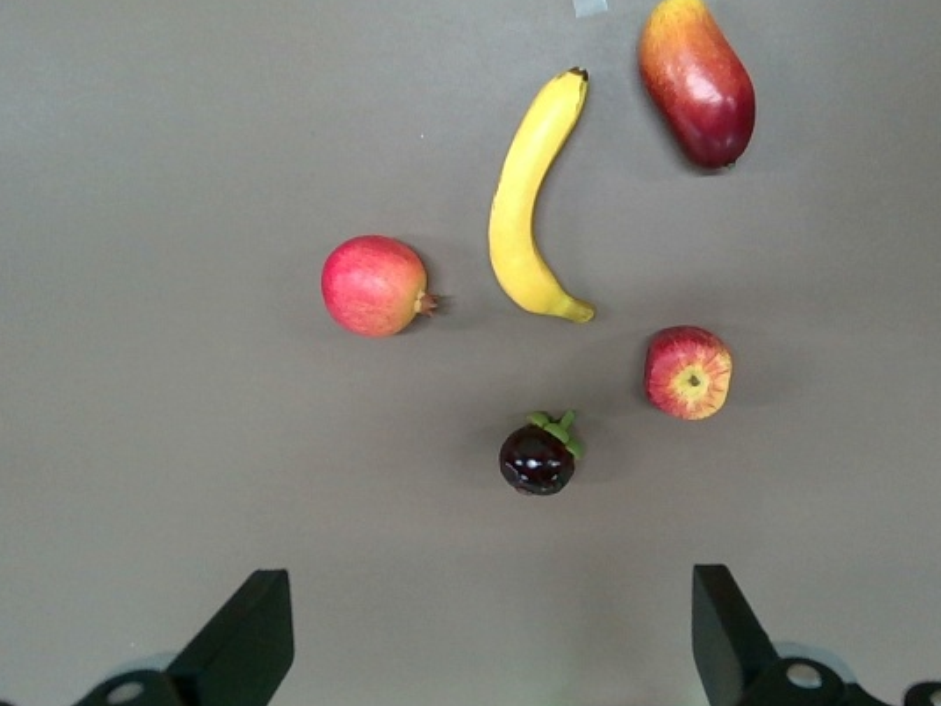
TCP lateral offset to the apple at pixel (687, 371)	right: 5 inches
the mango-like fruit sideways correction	right: 5 inches
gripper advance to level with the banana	14 inches
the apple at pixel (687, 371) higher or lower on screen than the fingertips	higher
